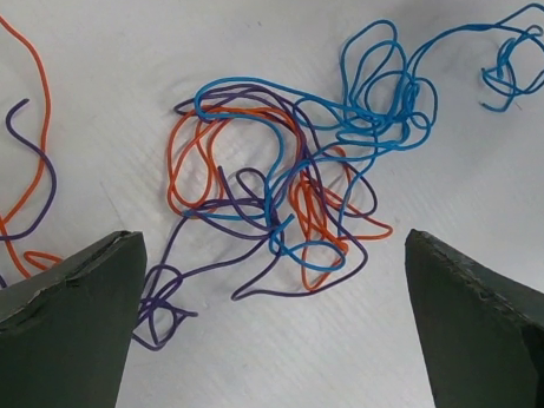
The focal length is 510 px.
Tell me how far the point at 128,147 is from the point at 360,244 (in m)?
0.13

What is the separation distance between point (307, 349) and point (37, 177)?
0.494 feet

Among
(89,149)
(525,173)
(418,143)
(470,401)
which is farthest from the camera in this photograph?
(525,173)

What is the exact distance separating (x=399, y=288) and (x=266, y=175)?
0.10m

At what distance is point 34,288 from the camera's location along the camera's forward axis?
9.9cm

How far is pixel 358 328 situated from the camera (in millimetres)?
269

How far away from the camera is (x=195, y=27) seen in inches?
9.77

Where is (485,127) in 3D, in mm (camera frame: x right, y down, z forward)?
(129, -46, 305)

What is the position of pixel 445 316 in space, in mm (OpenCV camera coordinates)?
(39, 25, 116)

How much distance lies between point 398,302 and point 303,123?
0.358 feet

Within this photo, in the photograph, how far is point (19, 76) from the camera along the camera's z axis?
221mm

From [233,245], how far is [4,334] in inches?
6.78

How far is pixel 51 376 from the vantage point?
93 millimetres

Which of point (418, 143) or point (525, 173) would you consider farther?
point (525, 173)

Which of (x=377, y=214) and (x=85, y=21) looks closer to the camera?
(x=85, y=21)

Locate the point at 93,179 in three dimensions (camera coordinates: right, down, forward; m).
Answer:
(-0.079, -0.011, 0.229)

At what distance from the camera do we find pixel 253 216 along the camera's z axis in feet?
0.83

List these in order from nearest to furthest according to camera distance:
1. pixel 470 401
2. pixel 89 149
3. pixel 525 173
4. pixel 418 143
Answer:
pixel 470 401 < pixel 89 149 < pixel 418 143 < pixel 525 173

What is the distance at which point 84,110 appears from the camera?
229 mm

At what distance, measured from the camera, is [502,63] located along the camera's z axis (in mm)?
313

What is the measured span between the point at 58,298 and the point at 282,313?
170mm

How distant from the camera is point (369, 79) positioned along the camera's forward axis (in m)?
0.28
